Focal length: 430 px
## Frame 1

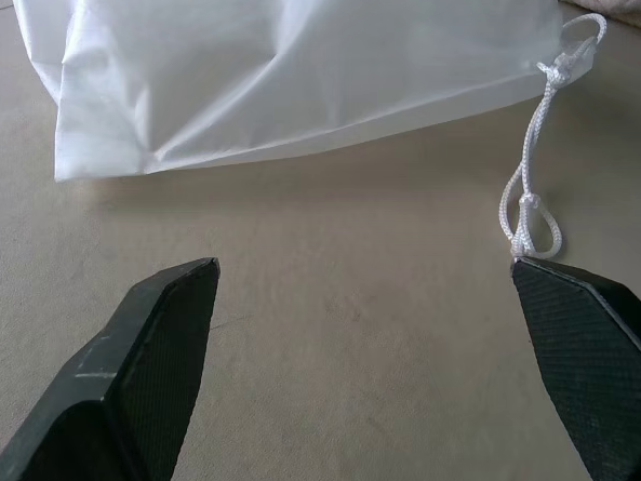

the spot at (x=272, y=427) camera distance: 0.132 meters
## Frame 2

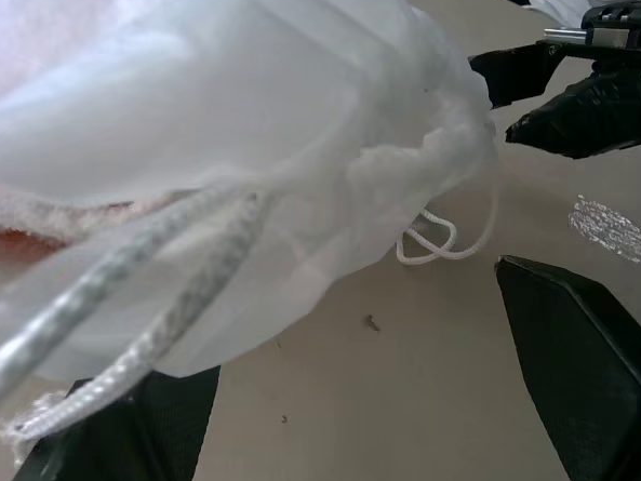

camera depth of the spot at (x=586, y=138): 0.169 meters
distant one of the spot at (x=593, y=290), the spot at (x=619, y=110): the spot at (x=619, y=110)
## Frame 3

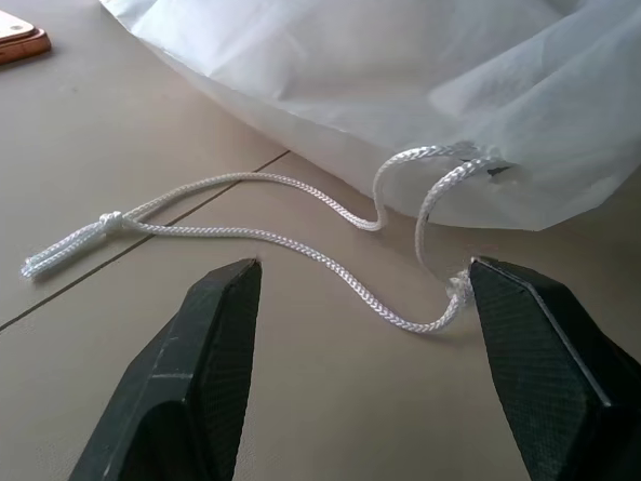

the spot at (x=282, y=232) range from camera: 0.187 meters
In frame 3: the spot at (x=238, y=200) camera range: 0.201 meters
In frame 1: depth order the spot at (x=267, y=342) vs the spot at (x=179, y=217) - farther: the spot at (x=179, y=217)
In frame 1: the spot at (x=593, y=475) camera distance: 0.071 meters
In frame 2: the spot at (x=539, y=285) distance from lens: 0.078 meters
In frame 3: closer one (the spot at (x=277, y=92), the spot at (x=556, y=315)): the spot at (x=556, y=315)
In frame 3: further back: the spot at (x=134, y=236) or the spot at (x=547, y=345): the spot at (x=134, y=236)
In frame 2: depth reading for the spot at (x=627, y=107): 0.163 meters
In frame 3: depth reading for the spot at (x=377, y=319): 0.152 meters
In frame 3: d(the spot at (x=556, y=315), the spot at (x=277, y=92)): 0.141 meters
